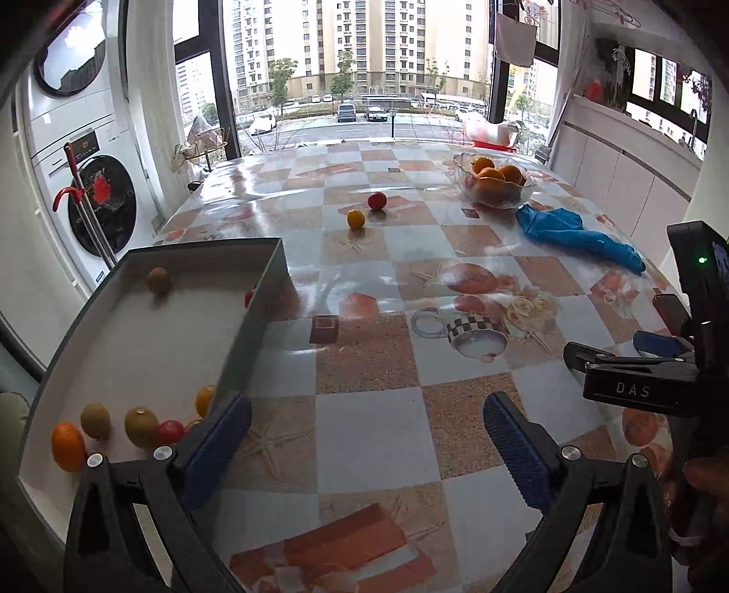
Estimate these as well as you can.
what depth is the surface at column 130, row 375 at
A) 16.5 cm
B) 30.2 cm
A)
Give the depth of the surface at column 347, row 266 relative to the camera.
A) 25.2 cm
B) 13.1 cm
A)
Tell me the distance from the viewpoint to the surface at column 299, row 157.
A) 50.5 cm
B) 24.2 cm
A)
I'd like the distance from the camera to the surface at column 195, row 99.
A) 107.4 cm
B) 183.1 cm
A)
What depth would a depth sensor at the camera report for the surface at column 470, row 312?
A) 30.9 cm
B) 21.3 cm
B)
Compute the depth of the surface at column 509, row 427 in camera coordinates.
A) 18.4 cm
B) 8.4 cm
B)
